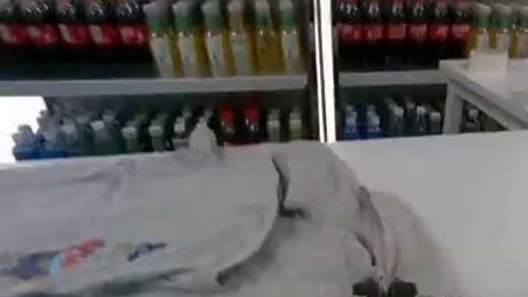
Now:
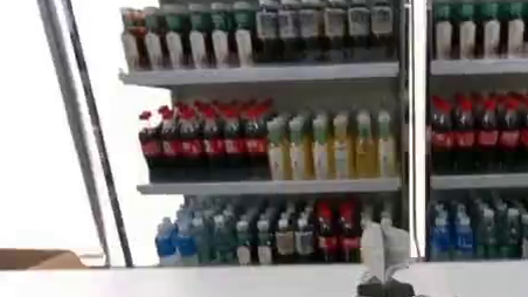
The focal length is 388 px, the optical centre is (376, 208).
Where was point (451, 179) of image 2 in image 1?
[360, 76]
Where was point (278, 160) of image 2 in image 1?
[164, 54]
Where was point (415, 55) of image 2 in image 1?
out of view
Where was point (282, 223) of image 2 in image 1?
[178, 128]
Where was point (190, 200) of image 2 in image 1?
[55, 106]
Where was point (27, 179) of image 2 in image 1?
out of view
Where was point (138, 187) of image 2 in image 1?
out of view
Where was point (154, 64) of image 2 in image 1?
out of view
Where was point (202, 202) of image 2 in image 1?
[72, 109]
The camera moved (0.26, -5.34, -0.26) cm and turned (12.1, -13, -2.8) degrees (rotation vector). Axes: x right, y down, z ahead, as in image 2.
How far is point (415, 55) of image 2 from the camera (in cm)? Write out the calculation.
Same point in image 1: out of view, so can't triangulate
Estimated depth ≈ 102.9 cm
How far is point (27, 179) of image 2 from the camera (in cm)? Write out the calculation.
Same point in image 1: out of view, so can't triangulate
Estimated depth ≈ 200.2 cm
